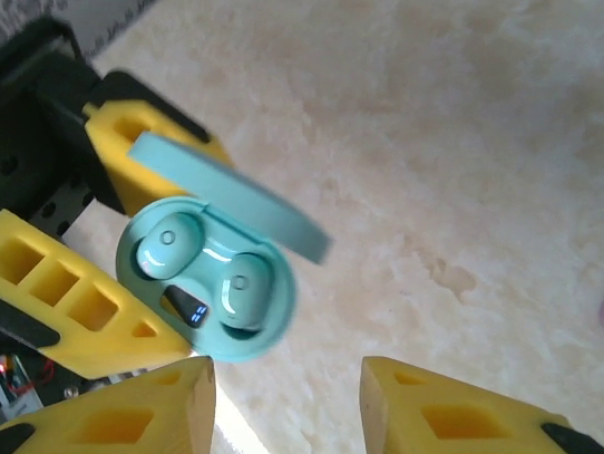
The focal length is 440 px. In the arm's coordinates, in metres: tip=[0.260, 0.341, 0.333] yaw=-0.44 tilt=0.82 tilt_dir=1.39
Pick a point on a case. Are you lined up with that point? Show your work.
Case: pixel (264, 326)
Going straight down, the gripper lands at: (381, 369)
Error right in the image ≈ -0.015 m
Error up in the image ≈ 0.014 m
Image right, in the arm's axes = (cos(yaw), sin(yaw)) = (cos(-0.44), sin(-0.44)) = (0.905, -0.426)
Image up, in the arm's axes = (-sin(yaw), cos(yaw)) = (0.426, 0.905)
Move = error right × image right + error up × image up = -0.015 × (0.905, -0.426) + 0.014 × (0.426, 0.905) = (-0.008, 0.019) m
New position = tip + move = (0.260, 0.341) + (-0.008, 0.019) = (0.252, 0.360) m
Distance to move = √((-0.008)² + 0.019²) = 0.021 m
Lined up (within 0.02 m)? 0.021 ≥ 0.02, so no
